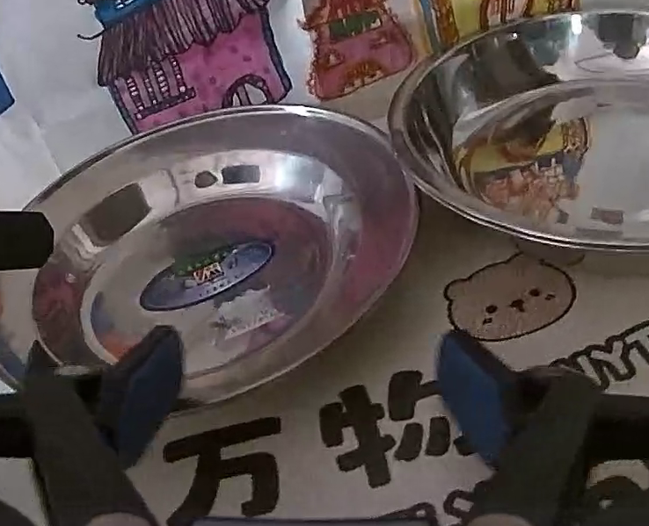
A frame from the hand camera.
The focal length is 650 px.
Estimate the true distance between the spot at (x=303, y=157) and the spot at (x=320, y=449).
0.096 metres

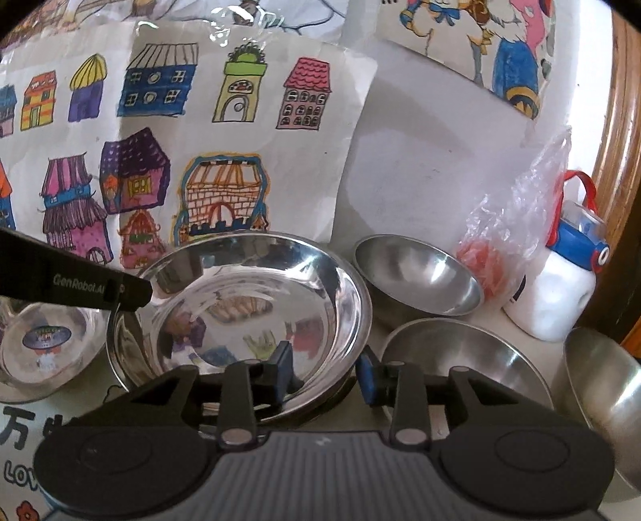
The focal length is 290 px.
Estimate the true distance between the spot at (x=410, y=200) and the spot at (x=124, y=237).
0.280 metres

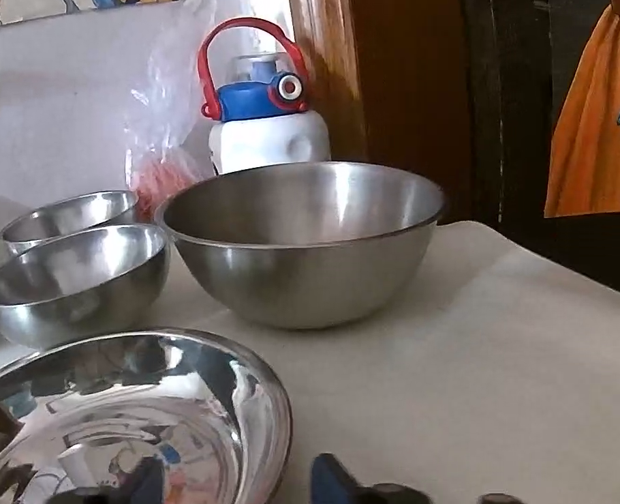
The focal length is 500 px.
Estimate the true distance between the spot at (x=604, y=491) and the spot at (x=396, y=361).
0.125 metres

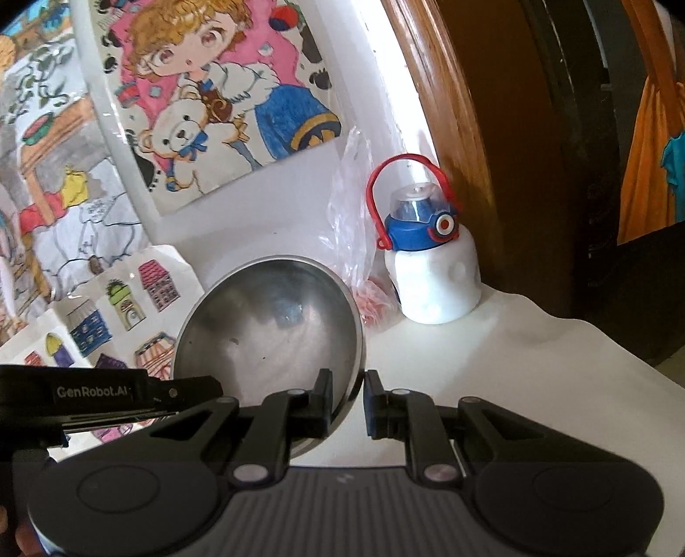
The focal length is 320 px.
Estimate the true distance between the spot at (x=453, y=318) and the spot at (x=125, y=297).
0.409 metres

